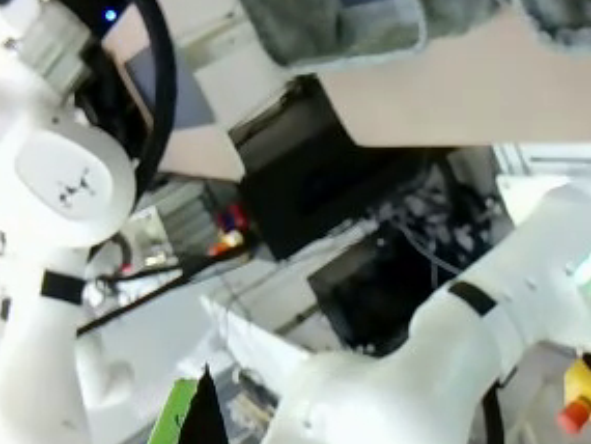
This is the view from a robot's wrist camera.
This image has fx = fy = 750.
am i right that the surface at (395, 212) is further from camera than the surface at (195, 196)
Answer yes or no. yes
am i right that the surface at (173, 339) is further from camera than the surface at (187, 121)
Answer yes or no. yes
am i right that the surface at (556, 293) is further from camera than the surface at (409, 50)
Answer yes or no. yes
